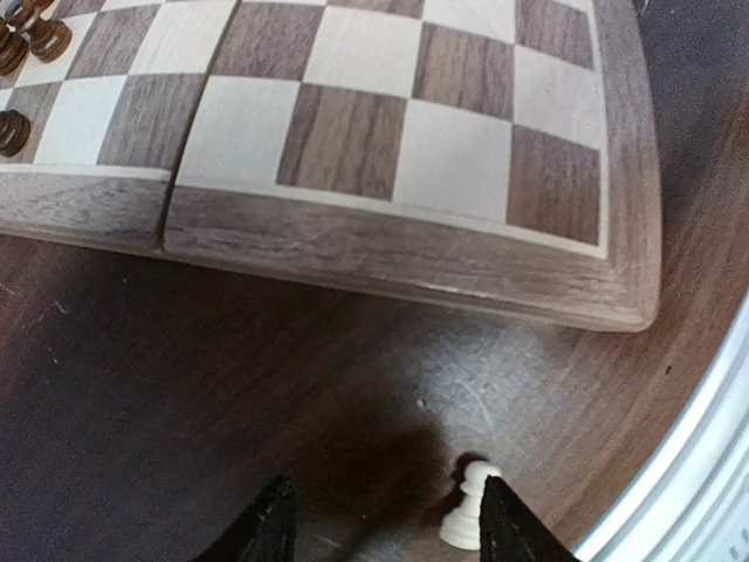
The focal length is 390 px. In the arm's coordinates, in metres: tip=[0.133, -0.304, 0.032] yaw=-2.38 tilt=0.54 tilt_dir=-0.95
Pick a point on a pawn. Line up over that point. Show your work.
Pawn: pixel (461, 529)
Going straight down, the gripper lands at: (383, 469)
Offset right in the picture ≈ 0.026 m
Offset up in the picture ≈ -0.022 m
Picture right, in the arm's axes = (cos(yaw), sin(yaw)) = (cos(-2.38), sin(-2.38)) = (-0.724, -0.690)
Picture up, in the arm's axes = (-sin(yaw), cos(yaw)) = (0.690, -0.724)
Move = offset right * picture right + offset up * picture up = 0.026 * (-0.724, -0.690) + (-0.022) * (0.690, -0.724) = (-0.034, -0.002) m
Goal = tip + move = (0.133, -0.304) + (-0.034, -0.002) = (0.099, -0.306) m
Distance to move = sqrt((-0.034)^2 + (-0.002)^2) = 0.034 m
Lined up before moving (within 0.02 m)? 0.034 >= 0.02, so no
